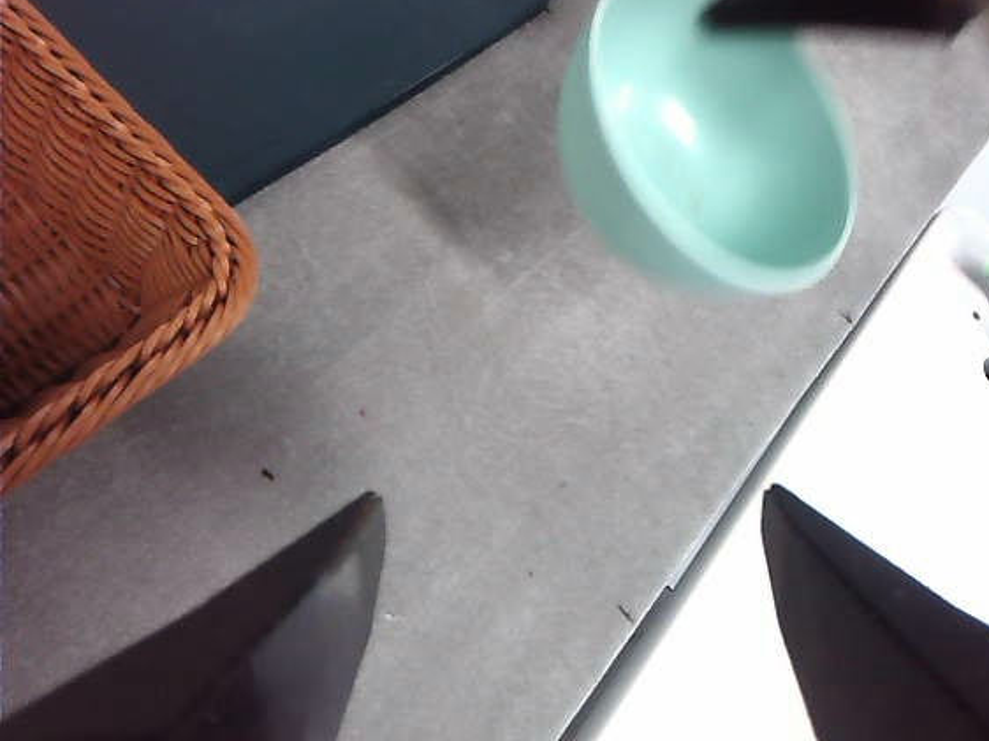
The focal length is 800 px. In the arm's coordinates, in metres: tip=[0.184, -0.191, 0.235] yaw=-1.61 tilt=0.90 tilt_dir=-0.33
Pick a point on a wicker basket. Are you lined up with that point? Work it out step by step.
Wicker basket: at (127, 264)
Where the gripper would land, going straight down: (393, 653)
Offset right in the picture ≈ -0.115 m
Offset up in the picture ≈ 0.129 m
Picture right, in the arm's axes = (cos(yaw), sin(yaw)) = (cos(-1.61), sin(-1.61)) = (-0.039, -0.999)
Picture up, in the arm's axes = (-sin(yaw), cos(yaw)) = (0.999, -0.039)
Move = offset right · picture right + offset up · picture up = -0.115 · (-0.039, -0.999) + 0.129 · (0.999, -0.039) = (0.133, 0.110) m
Goal = tip + move = (0.184, -0.191) + (0.133, 0.110) = (0.317, -0.081) m
Length of the move = √(0.133² + 0.110²) = 0.173 m
Lined up (within 0.02 m)? 0.173 ≥ 0.02, so no
